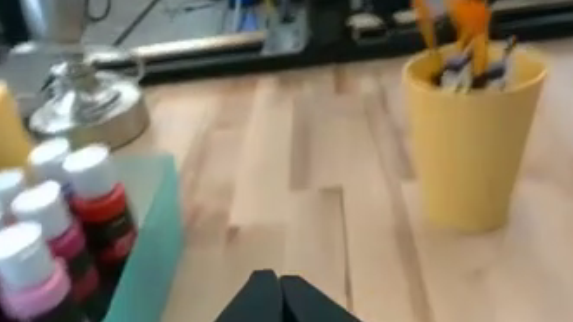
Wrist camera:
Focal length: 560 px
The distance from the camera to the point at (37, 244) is 25.6 cm.
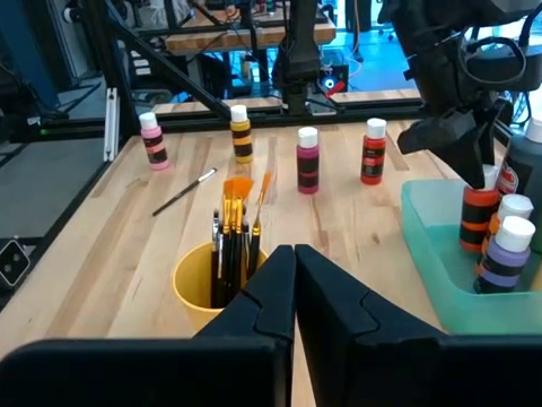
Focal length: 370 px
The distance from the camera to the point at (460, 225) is 43.3 cm.
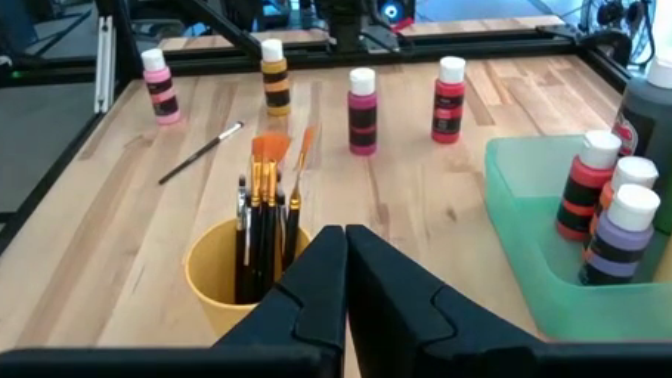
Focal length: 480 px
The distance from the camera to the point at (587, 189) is 40.1 cm.
